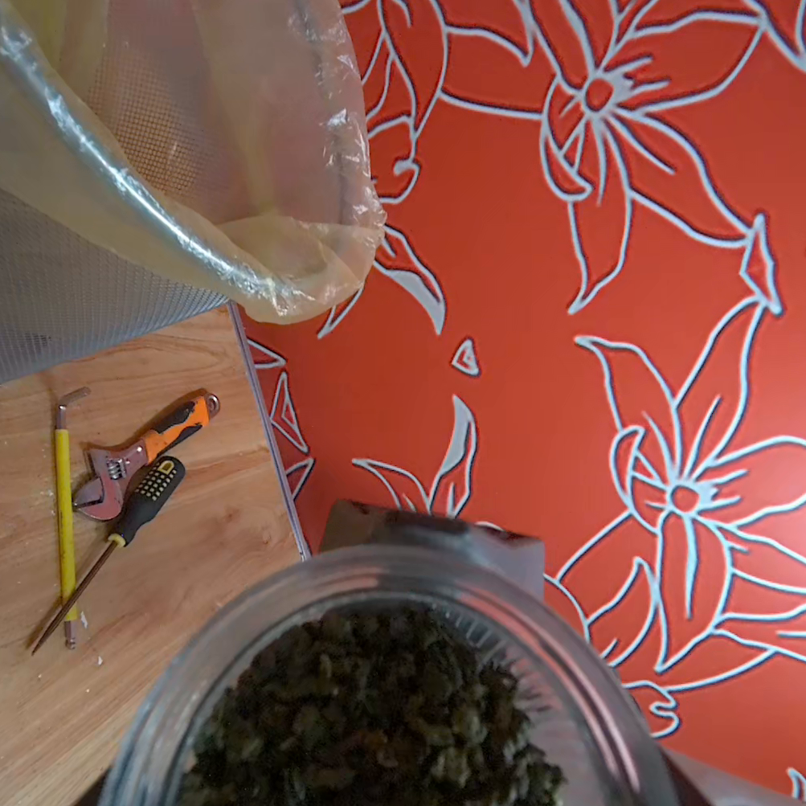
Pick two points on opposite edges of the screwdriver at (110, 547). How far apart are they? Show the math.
Physical size ≈ 18.4 cm
Endpoints: (36, 651), (176, 458)
Size in the image = sqrt((176 - 36)^2 + (651 - 458)^2) = 238 px
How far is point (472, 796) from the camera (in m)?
0.07
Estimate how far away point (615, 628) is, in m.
0.66
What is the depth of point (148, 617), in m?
0.48
